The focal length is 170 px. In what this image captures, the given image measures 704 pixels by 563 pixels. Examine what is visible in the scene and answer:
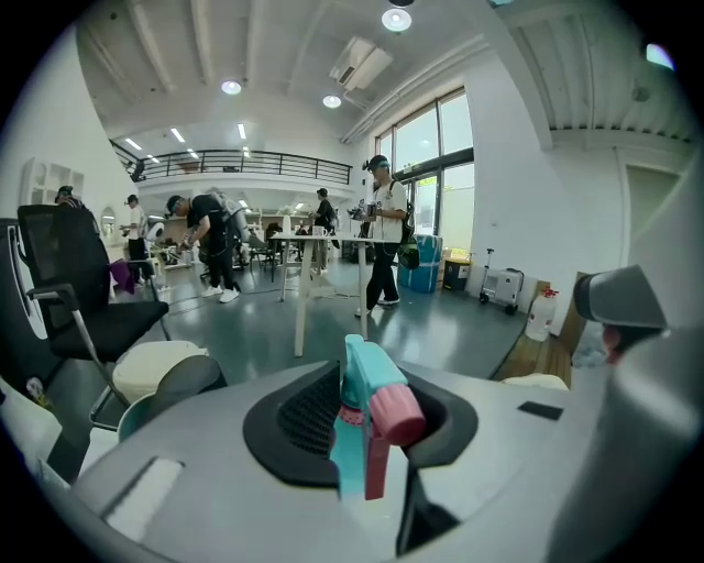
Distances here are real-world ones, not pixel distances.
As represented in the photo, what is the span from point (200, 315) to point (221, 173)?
4.531 meters

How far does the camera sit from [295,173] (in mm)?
4619

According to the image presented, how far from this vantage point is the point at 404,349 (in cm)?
112.6

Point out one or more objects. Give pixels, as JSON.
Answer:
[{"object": "spray bottle", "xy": [353, 385]}]

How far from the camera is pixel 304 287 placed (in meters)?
0.878

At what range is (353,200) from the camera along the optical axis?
214.01 inches

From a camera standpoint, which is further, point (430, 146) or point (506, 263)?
point (430, 146)

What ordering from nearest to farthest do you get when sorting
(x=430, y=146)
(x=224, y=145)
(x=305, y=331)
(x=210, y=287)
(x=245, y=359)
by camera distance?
(x=245, y=359) < (x=305, y=331) < (x=210, y=287) < (x=430, y=146) < (x=224, y=145)

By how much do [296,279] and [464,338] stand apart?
7.972ft

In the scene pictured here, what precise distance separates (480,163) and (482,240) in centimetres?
132.7

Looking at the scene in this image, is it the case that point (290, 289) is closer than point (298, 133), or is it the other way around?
point (290, 289)

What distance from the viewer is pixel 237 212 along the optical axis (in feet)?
5.122

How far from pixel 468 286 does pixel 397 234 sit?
1.849m

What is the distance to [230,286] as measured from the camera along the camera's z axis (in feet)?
5.485

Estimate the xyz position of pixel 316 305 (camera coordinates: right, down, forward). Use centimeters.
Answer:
(-40.8, 27.9, 176.3)

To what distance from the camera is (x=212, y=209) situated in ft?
4.353

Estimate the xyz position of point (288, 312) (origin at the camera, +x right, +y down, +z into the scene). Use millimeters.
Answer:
(-630, 324, 1531)

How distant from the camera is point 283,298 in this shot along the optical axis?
1.774 meters
